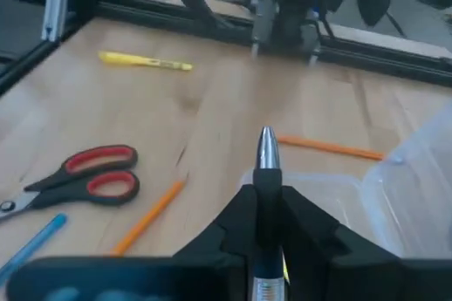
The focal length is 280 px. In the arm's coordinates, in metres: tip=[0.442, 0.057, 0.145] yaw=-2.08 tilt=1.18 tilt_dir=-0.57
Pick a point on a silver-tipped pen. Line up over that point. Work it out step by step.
Silver-tipped pen: at (267, 153)
Where the gripper would land: (270, 206)
Error right in the image ≈ -0.003 m
Error up in the image ≈ 0.014 m
Image right, in the arm's axes = (cos(yaw), sin(yaw)) = (cos(-2.08), sin(-2.08)) = (-0.487, -0.873)
Image up, in the arm's axes = (-sin(yaw), cos(yaw)) = (0.873, -0.487)
Move = error right × image right + error up × image up = -0.003 × (-0.487, -0.873) + 0.014 × (0.873, -0.487) = (0.014, -0.004) m
Target = tip + move = (0.442, 0.057) + (0.014, -0.004) = (0.456, 0.053) m
Length of the move = √(0.014² + (-0.004)²) = 0.015 m
Lined up already (within 0.02 m)? 0.015 < 0.02, so yes
